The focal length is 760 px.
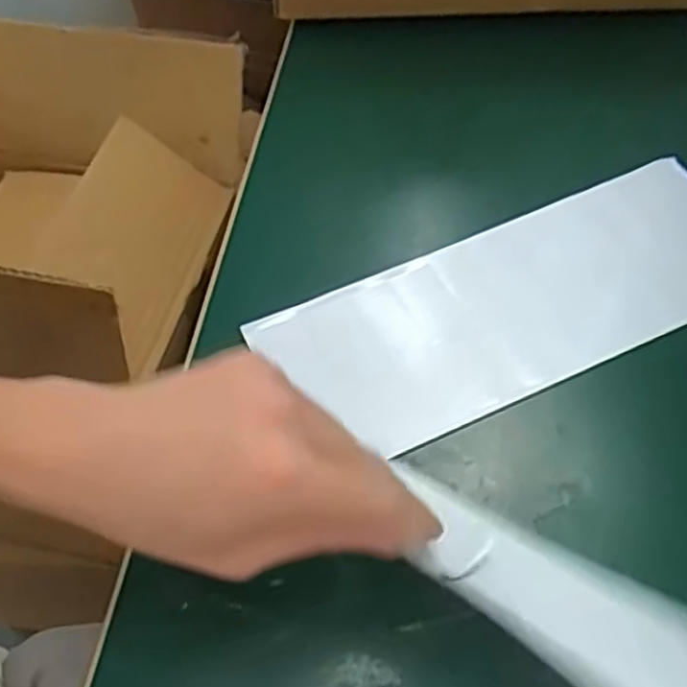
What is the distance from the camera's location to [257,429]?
260 millimetres

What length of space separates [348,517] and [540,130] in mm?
408

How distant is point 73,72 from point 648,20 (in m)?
0.424

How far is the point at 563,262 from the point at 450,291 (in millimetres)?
69

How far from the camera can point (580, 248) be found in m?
0.470

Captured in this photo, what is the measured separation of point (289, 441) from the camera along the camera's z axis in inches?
10.36

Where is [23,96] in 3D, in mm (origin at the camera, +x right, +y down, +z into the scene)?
(-259, -198, 607)

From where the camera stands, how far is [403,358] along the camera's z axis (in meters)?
0.425

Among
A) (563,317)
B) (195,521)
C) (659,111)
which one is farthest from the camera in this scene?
(659,111)

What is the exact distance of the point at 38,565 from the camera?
740 mm

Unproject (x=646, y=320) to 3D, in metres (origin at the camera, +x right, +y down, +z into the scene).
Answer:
(0.164, -0.010, 0.444)

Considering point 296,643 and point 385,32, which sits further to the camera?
point 385,32

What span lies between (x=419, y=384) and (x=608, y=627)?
5.85 inches

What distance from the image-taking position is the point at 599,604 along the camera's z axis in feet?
1.120

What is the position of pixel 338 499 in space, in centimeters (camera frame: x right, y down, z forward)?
(-0.2, 5.6, 27.2)

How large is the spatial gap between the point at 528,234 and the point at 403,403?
13.9cm

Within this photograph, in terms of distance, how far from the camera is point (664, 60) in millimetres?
591

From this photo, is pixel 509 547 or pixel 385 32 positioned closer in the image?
pixel 509 547

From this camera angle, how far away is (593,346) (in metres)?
0.432

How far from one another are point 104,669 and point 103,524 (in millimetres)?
98

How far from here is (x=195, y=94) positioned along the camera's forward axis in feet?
1.912

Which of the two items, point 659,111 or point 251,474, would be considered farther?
point 659,111

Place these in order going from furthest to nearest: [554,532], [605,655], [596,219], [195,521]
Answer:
[596,219] → [554,532] → [605,655] → [195,521]
